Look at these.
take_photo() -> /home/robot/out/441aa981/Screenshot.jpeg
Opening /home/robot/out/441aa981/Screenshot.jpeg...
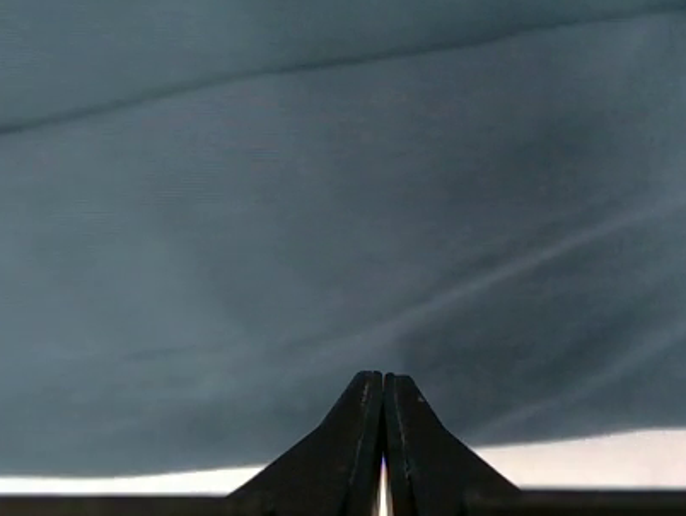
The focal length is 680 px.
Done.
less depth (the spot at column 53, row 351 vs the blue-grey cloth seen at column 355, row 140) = the blue-grey cloth seen at column 355, row 140
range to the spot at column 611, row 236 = 14.1 centimetres
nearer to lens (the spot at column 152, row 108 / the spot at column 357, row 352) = the spot at column 152, row 108
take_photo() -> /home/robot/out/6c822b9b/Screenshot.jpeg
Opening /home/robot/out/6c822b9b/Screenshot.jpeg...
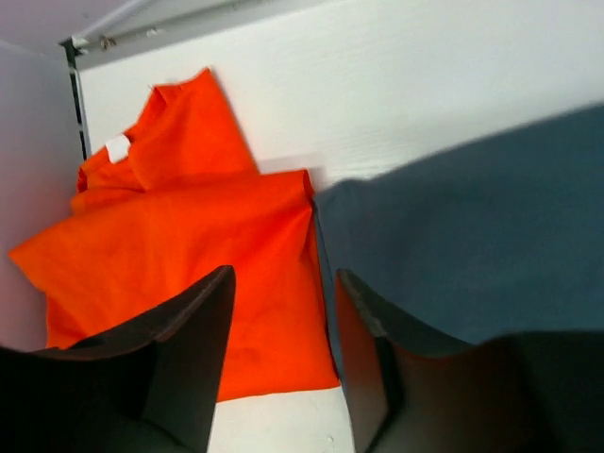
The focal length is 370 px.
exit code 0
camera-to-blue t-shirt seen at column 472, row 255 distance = 21.9 centimetres
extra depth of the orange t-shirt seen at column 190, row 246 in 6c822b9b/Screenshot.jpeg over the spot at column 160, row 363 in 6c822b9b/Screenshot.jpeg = 18.6 centimetres
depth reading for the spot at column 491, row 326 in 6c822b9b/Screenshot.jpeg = 22.0 centimetres
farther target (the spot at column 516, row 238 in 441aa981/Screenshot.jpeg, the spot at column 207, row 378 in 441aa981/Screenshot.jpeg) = the spot at column 207, row 378 in 441aa981/Screenshot.jpeg
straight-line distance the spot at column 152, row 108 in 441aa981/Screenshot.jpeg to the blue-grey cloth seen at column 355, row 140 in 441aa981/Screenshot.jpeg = 4.0 centimetres
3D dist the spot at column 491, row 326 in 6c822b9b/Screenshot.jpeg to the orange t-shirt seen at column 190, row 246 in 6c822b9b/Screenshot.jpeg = 20.2 centimetres
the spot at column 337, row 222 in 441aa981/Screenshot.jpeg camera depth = 14.2 centimetres
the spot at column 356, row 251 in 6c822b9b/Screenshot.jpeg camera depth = 24.1 centimetres
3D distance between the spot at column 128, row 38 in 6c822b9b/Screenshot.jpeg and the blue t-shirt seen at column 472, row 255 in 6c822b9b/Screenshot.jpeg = 30.1 centimetres
